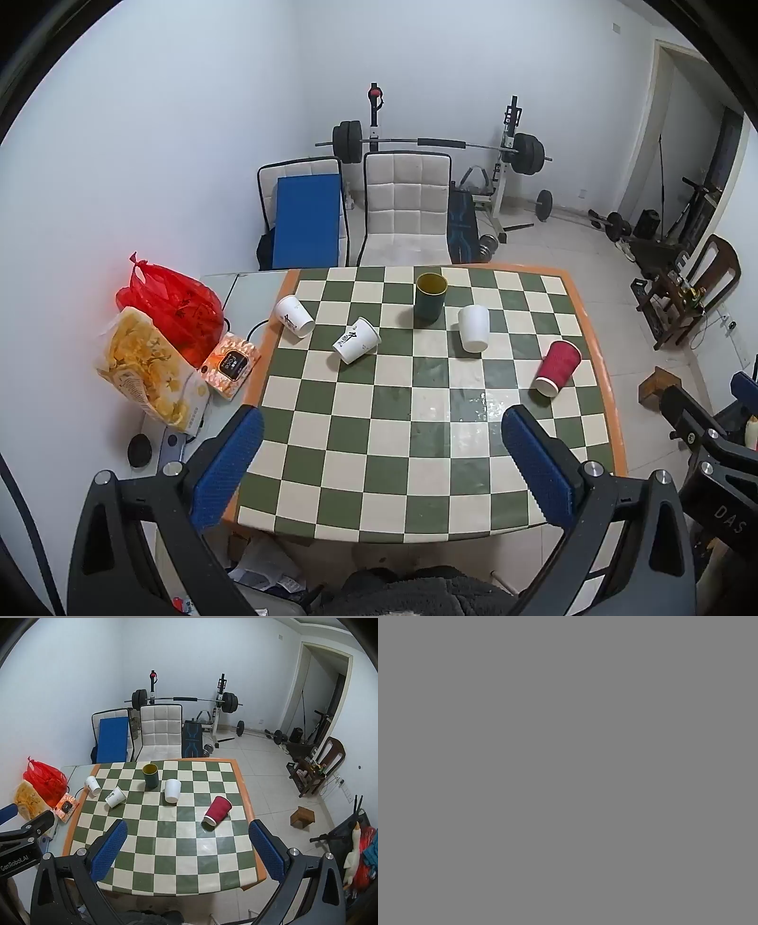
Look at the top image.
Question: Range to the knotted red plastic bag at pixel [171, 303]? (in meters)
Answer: 0.534 meters.

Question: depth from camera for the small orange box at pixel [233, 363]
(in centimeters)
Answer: 57.4 centimeters.

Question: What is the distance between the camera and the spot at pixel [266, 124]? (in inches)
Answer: 43.8 inches.

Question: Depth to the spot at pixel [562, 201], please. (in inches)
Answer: 89.0 inches.

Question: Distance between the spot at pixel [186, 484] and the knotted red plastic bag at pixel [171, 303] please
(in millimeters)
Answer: 634 millimeters.

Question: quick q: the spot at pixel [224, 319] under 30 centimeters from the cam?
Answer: Nope.

